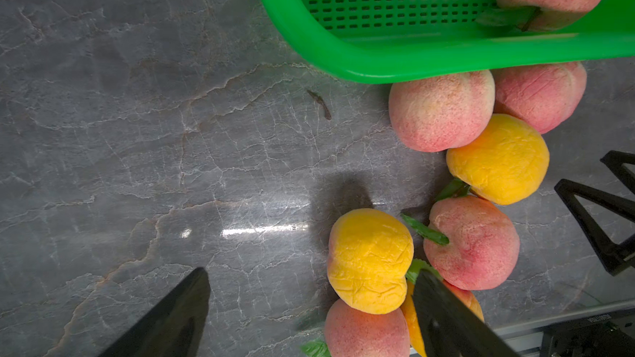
If the camera pans steadily, which direction, left or right, makes the blushed peach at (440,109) drop out of view soonest?
Answer:
Left.
Could a small leftward step, from the camera's view, help line the gripper up with the blushed peach?
Answer:
No.
